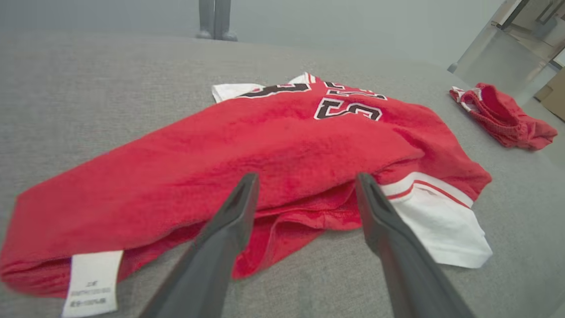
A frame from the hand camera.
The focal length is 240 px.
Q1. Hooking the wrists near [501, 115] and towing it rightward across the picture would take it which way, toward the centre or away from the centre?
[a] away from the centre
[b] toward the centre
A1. [a] away from the centre

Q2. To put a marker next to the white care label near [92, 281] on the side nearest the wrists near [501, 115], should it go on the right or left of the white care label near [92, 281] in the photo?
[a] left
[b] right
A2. [b] right

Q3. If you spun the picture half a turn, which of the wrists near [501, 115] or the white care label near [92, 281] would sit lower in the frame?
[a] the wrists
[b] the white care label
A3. [a] the wrists

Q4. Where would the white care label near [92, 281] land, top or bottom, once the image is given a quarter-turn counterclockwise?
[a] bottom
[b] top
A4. [a] bottom

